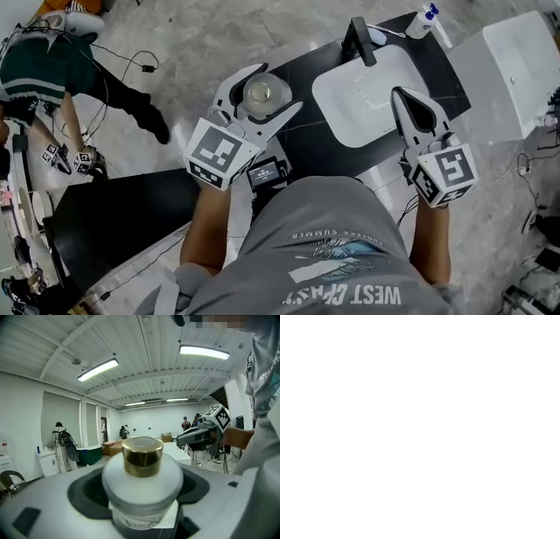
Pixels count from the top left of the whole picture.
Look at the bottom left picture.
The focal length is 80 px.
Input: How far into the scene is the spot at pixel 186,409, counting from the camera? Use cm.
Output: Measured from the camera, the spot at pixel 186,409 is 445.4cm away.
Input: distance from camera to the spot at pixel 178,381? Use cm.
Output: The spot at pixel 178,381 has a depth from the camera of 255.8cm.
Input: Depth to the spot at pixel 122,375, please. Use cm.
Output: The range from the camera to the spot at pixel 122,375 is 212.6cm.
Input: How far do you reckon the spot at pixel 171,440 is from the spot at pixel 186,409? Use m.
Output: The actual distance between the spot at pixel 171,440 and the spot at pixel 186,409 is close to 2.264m.
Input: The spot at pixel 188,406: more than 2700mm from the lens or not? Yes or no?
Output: Yes
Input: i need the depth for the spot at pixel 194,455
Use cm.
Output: Along the camera's viewing axis, the spot at pixel 194,455 is 247.7cm out.
